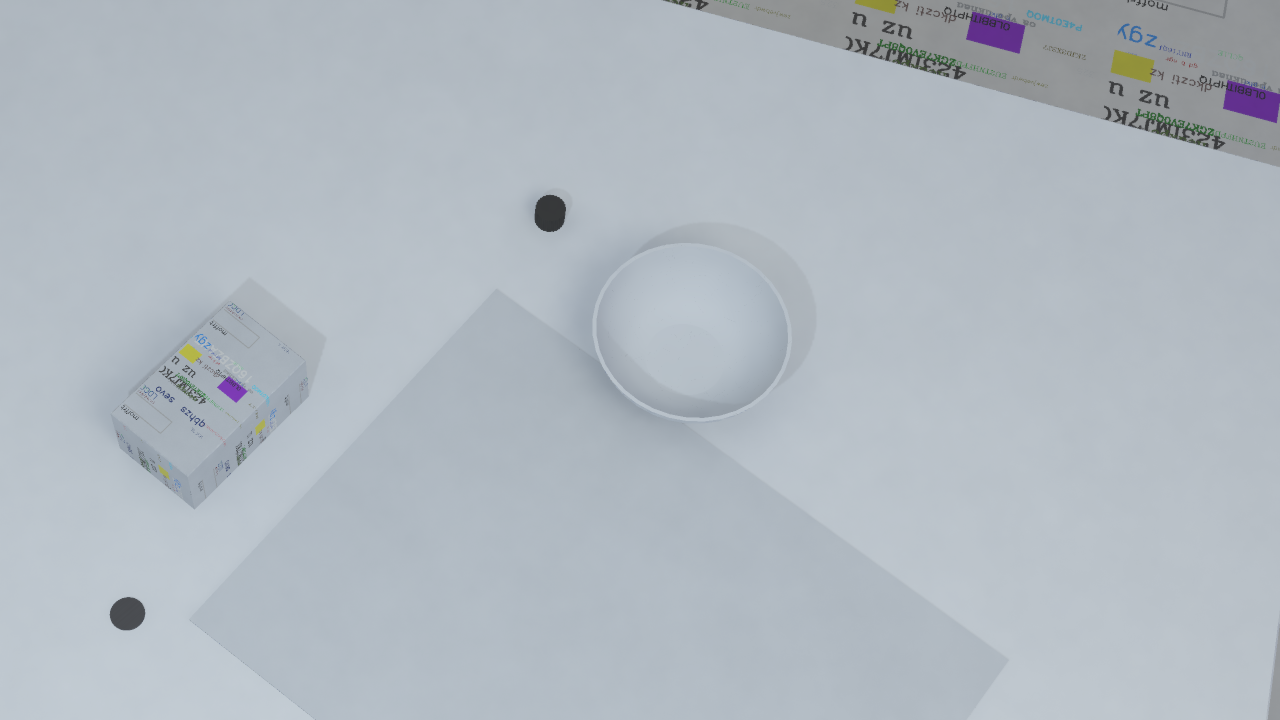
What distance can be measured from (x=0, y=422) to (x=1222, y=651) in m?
0.951

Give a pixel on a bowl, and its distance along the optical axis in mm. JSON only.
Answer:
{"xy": [691, 332], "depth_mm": 1761}

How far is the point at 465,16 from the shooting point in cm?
188.4

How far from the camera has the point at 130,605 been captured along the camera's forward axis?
1618mm

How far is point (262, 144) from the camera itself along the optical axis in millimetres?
1808

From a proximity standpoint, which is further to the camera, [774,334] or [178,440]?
[774,334]

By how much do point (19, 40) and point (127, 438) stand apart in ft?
1.312

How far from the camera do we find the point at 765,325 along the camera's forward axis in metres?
1.742

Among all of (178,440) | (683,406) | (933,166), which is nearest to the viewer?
(178,440)

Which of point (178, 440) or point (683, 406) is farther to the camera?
point (683, 406)

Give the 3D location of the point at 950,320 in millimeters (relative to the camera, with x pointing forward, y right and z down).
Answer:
(1796, 254, -32)

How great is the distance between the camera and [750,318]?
175.2 centimetres

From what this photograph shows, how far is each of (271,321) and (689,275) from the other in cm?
33.3

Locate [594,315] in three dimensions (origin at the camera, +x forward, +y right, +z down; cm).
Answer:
(170.3, -3.5, -3.4)

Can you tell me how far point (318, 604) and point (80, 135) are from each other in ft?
1.492

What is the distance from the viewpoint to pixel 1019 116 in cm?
189.4

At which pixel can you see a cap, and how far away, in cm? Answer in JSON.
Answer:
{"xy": [550, 213], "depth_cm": 178.4}

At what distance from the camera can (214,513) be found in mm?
1659

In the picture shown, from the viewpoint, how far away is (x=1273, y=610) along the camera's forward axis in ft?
5.604
